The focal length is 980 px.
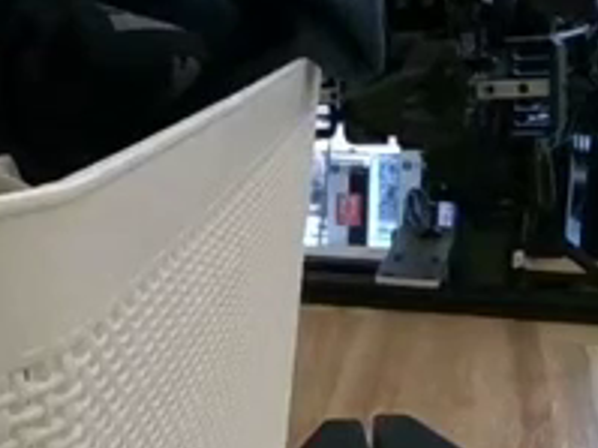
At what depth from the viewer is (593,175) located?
1042 mm

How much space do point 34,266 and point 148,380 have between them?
62mm

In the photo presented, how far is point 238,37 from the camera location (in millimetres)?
351

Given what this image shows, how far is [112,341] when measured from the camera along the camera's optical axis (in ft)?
0.548

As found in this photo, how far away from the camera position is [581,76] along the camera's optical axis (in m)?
0.904

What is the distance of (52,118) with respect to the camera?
30.9cm

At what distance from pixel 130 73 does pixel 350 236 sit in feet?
2.152

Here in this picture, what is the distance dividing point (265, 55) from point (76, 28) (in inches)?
3.34

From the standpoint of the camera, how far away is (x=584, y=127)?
0.918 metres

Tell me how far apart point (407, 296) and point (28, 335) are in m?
0.677

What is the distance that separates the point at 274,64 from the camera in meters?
0.359

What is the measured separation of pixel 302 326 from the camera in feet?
2.535

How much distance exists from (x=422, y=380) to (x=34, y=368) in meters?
0.537

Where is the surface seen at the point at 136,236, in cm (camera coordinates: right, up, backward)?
(-2.9, -0.2, -17.3)

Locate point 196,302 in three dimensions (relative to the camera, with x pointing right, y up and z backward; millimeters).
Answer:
(-24, -19, -229)

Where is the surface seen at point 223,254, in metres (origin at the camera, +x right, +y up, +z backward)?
(-0.020, -0.008, -0.255)

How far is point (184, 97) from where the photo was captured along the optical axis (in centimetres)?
32.9
